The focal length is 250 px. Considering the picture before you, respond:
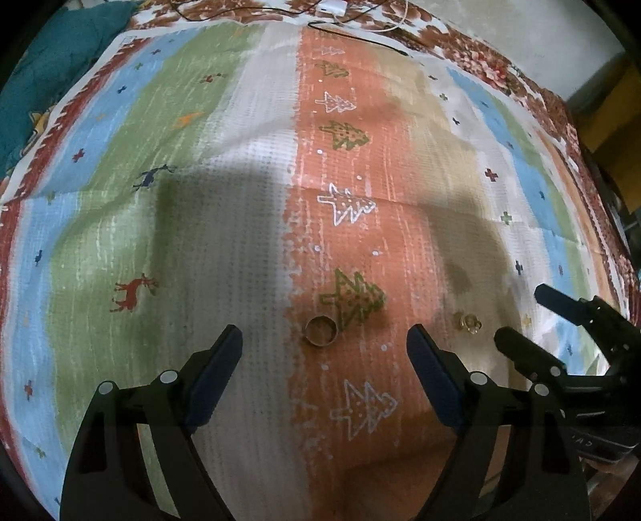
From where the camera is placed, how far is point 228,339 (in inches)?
3.92

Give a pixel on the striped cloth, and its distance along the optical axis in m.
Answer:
(225, 249), 0.141 m

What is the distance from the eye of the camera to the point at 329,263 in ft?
0.509

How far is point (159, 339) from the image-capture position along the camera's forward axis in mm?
113

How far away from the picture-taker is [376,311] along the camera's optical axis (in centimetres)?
15.2

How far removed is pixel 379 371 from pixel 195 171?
0.588 ft

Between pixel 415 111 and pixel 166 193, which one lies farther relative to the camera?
pixel 415 111

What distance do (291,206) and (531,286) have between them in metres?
0.257

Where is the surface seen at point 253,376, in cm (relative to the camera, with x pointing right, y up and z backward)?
(-3.9, -6.1, -12.1)

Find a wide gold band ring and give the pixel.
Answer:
(320, 331)

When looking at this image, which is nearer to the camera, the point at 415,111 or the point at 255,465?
the point at 255,465

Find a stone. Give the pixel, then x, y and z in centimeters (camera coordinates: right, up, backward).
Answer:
(468, 324), at (11.2, -4.6, -16.6)

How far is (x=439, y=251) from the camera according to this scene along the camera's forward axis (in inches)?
7.09

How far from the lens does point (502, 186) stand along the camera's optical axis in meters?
0.233

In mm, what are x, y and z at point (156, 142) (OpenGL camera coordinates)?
(-142, 104, -154)

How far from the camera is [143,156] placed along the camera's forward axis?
0.147 metres

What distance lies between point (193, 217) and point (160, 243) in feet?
0.091

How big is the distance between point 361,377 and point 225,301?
9.2 centimetres

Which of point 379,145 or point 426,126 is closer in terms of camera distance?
point 379,145

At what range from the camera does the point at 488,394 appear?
0.197 feet
